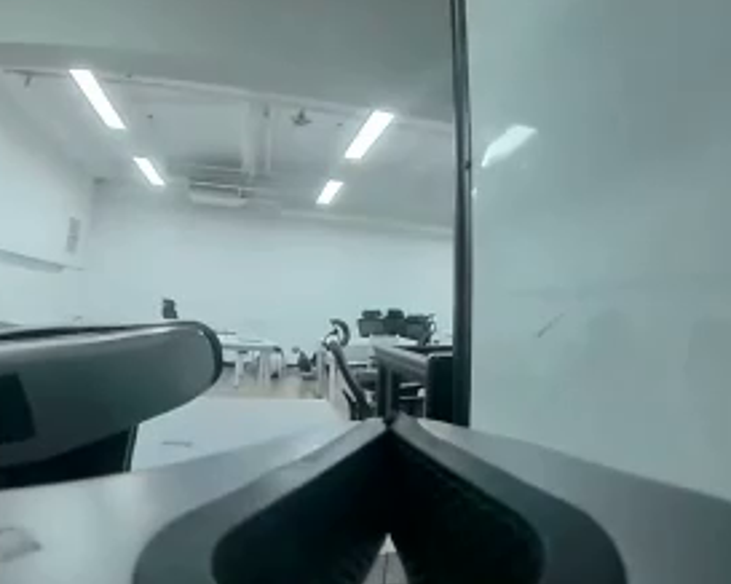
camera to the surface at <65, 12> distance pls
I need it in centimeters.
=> about 127.7 cm
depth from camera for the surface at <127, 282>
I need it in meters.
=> about 4.935 m
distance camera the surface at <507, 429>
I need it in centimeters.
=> about 17.9 cm
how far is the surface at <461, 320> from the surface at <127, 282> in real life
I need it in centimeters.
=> about 566.1 cm
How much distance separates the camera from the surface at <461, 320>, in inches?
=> about 9.0 in
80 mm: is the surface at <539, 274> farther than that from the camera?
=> yes
